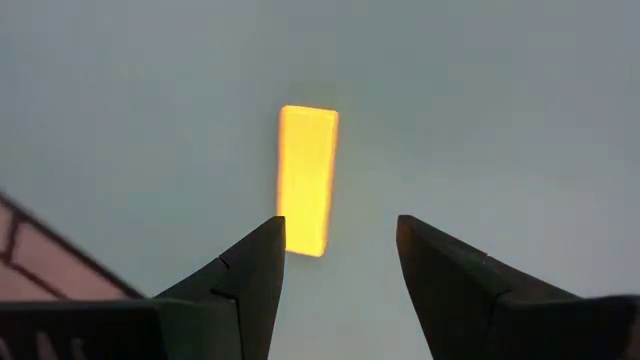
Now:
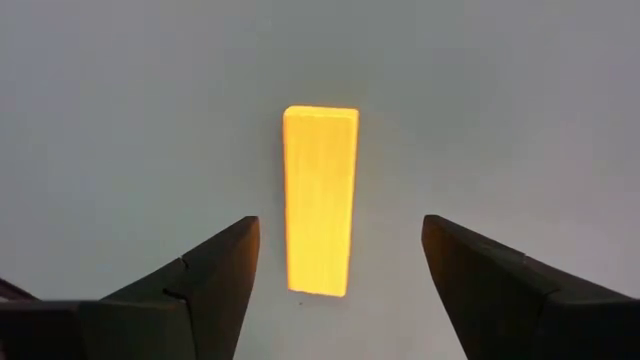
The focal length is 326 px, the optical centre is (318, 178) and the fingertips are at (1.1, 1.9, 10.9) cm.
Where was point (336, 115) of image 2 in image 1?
[321, 115]
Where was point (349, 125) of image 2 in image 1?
[330, 124]
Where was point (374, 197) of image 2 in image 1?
[350, 180]
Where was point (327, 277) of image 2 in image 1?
[309, 241]
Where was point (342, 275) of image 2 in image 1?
[320, 236]
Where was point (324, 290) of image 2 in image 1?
[307, 251]
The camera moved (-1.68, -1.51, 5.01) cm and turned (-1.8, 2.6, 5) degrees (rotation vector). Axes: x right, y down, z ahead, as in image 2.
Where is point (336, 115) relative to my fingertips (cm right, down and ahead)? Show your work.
In image 1: (321, 115)
Lens distortion: small
Without the rotation = (321, 115) rotated by (1.8, -2.6, -5) degrees = (300, 105)
Shift in x = 300 - 336 = -36 px
Pixels from centre = 300 - 318 = -18 px
Depth = (focal length · move right - pixels from centre · move ahead) / shift = (326 · (-1.68) - (-18) · 5.01) / (-36) = (-547.68 - (-90.18)) / (-36) = -457.5 / (-36) = 12.7 cm
Right of the camera = (x - centre x) · depth / focal length = (336 - 318) · 12.7 / 326 = 0.7 cm
Down from the camera = (y - centre y) · depth / focal length = (115 - 178) · 12.7 / 326 = -2.5 cm
From the fingertips = (right, down, depth) - fingertips = (0.7, -2.5, 12.7) - (1.1, 1.9, 10.9) = (-0.4, -4.4, 1.8) cm
Between the fingers? no
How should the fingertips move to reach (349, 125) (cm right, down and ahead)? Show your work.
In image 1: (330, 124)
Lens distortion: small
Without the rotation = (330, 124) rotated by (1.8, -2.6, -5) degrees = (310, 113)
Shift in x = 310 - 349 = -39 px
Pixels from centre = 310 - 318 = -8 px
Depth = (focal length · move right - pixels from centre · move ahead) / shift = (326 · (-1.68) - (-8) · 5.01) / (-39) = (-547.68 - (-40.08)) / (-39) = -507.6 / (-39) = 13.0 cm
Right of the camera = (x - centre x) · depth / focal length = (349 - 318) · 13.0 / 326 = 1.2 cm
Down from the camera = (y - centre y) · depth / focal length = (125 - 178) · 13.0 / 326 = -2.1 cm
From the fingertips = (right, down, depth) - fingertips = (1.2, -2.1, 13.0) - (1.1, 1.9, 10.9) = (0.1, -4.0, 2.1) cm
Between the fingers? no
